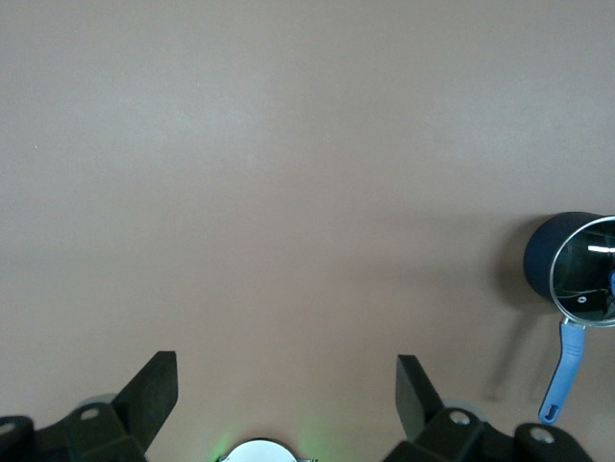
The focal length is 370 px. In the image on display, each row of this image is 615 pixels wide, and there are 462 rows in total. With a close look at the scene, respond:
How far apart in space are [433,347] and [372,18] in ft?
1.832

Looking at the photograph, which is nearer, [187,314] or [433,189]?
[433,189]

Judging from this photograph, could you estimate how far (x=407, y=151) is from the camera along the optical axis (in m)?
0.603

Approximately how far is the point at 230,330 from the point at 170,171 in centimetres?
29.3

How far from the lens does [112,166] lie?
24.05 inches

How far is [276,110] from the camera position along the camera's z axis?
1.941 ft

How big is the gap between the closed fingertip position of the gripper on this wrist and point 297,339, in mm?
519

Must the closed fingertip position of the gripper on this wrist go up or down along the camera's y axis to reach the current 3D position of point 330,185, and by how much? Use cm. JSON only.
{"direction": "up", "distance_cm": 14.4}

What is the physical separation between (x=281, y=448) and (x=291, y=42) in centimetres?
71.1

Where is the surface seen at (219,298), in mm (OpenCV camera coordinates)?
(-160, 112, 654)

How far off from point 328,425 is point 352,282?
0.287 m

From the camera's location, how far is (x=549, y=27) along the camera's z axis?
0.566m

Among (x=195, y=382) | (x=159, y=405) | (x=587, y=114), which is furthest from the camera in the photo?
(x=195, y=382)

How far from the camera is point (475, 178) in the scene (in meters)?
0.610

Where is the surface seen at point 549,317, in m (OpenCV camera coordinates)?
(0.424, 0.145, 0.656)

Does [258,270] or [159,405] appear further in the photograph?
[258,270]

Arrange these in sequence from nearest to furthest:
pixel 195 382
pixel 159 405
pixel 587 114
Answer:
pixel 159 405
pixel 587 114
pixel 195 382

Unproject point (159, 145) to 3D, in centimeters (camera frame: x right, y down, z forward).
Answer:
(-24.5, -14.5, 60.4)

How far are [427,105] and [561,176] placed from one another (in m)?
0.254

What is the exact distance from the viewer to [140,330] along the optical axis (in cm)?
66.7

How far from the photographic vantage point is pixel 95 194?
24.41 inches

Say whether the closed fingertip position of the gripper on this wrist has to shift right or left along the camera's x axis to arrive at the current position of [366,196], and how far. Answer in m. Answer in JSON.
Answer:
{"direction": "right", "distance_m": 0.103}

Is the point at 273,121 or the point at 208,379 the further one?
the point at 208,379

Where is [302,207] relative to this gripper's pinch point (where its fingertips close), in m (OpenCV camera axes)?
(-0.003, -0.108, 0.457)

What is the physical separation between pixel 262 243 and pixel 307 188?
0.119 m

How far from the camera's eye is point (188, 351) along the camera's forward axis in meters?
0.674

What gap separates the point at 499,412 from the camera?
694 mm
